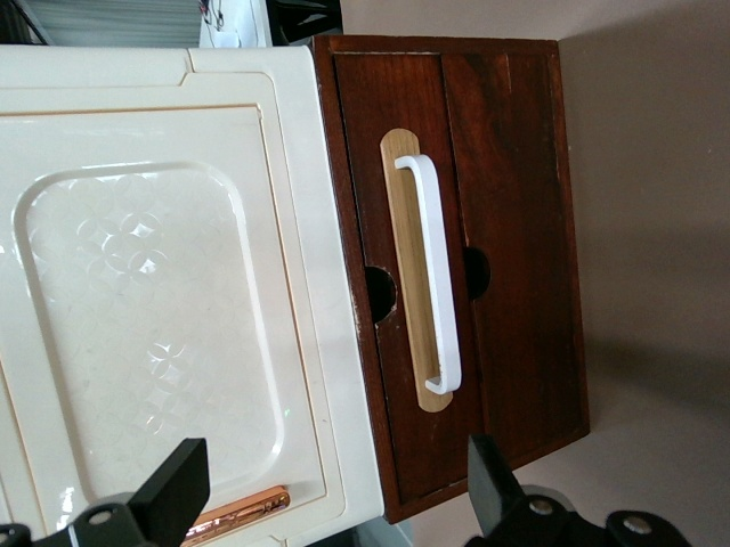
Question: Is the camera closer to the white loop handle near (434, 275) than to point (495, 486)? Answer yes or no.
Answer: no

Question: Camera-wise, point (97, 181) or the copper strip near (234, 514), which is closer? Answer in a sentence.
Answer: Looking at point (97, 181) and the copper strip near (234, 514), what sits nearer the lens is point (97, 181).

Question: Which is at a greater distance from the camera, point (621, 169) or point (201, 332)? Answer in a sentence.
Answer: Ranking point (621, 169) and point (201, 332) by depth, the farther comes out as point (621, 169).

